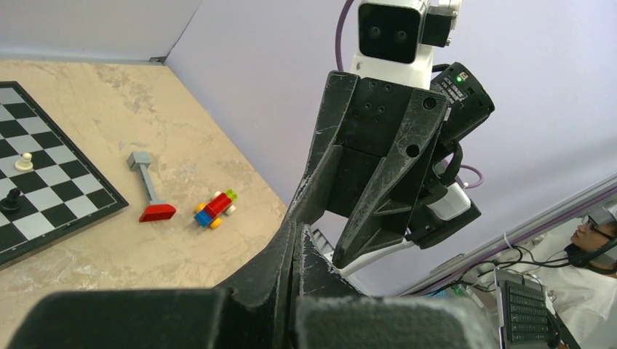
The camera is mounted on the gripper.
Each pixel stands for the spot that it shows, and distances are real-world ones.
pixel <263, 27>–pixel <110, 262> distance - 684 millimetres
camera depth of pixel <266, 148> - 952 millimetres
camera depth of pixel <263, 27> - 861 millimetres
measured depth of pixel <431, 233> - 553 millimetres
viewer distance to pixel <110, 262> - 525 millimetres
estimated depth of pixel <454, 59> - 711 millimetres
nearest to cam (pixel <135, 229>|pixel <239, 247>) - Pixel <135, 229>
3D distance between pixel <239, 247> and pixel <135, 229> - 228 millimetres
